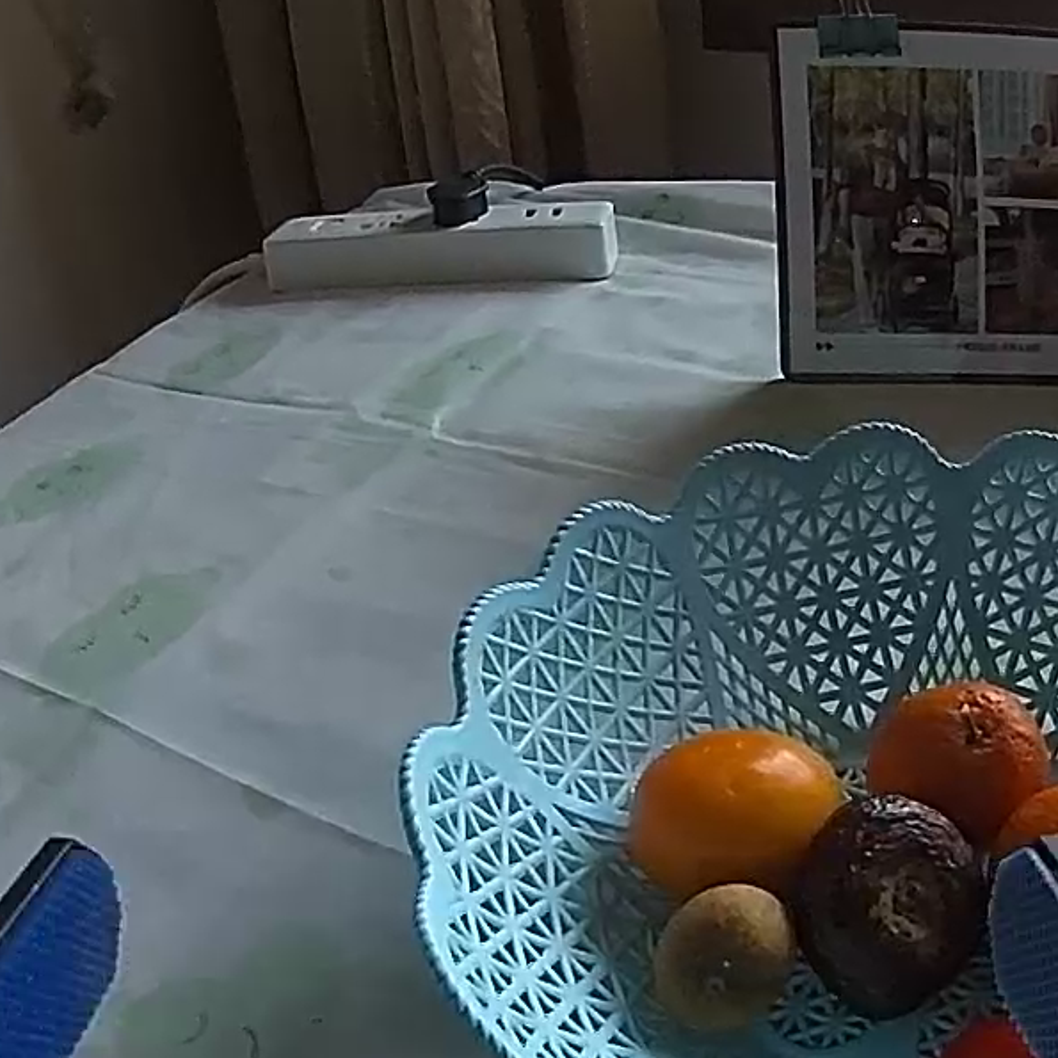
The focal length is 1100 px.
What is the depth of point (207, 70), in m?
0.87
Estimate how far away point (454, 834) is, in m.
0.19
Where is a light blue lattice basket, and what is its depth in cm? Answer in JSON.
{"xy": [857, 571], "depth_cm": 27.4}
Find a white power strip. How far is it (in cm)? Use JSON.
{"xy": [532, 233], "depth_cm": 54.0}
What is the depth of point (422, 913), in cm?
16.3
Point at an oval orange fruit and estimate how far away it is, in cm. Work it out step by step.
Pixel: (729, 804)
Edge pixels: (630, 814), (833, 814)
Size in pixels = 833 - 630 = 203 px
Real size ≈ 4.0 cm
Distance = focal length × real size / size in pixels = 1100 × 4.0 / 203 = 21.7 cm
